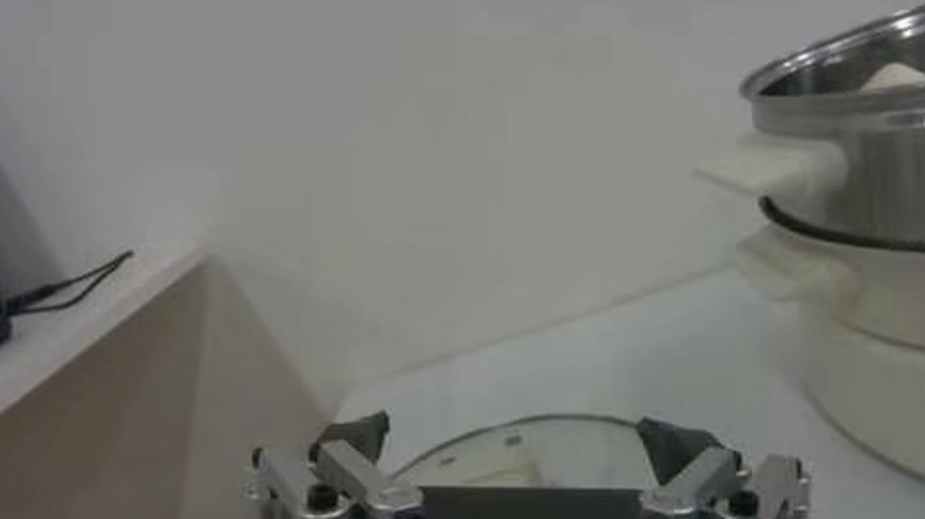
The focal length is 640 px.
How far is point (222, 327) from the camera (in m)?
0.697
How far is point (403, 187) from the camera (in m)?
0.648
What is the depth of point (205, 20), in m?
0.596
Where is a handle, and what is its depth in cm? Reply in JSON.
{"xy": [784, 168], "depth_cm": 30.2}
